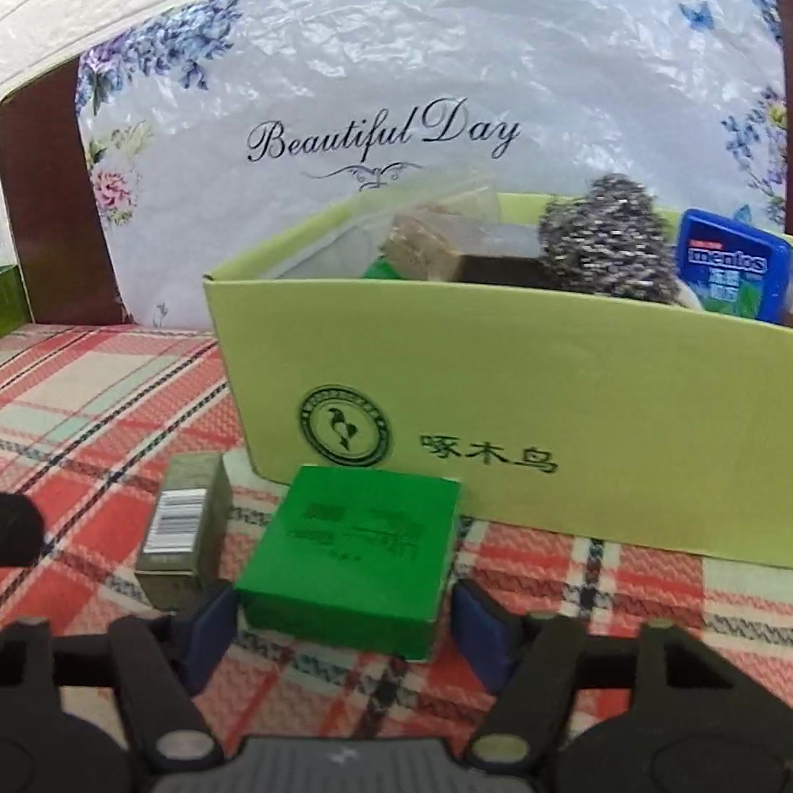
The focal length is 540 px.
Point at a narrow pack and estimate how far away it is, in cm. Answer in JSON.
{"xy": [181, 523], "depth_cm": 17.5}
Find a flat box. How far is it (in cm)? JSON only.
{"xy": [356, 556], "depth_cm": 14.4}
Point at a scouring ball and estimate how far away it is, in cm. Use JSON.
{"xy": [605, 236], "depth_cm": 13.9}
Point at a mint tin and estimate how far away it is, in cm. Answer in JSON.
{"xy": [732, 263], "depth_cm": 16.9}
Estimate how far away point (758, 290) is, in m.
0.163
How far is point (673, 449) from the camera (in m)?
0.141
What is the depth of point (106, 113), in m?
0.319
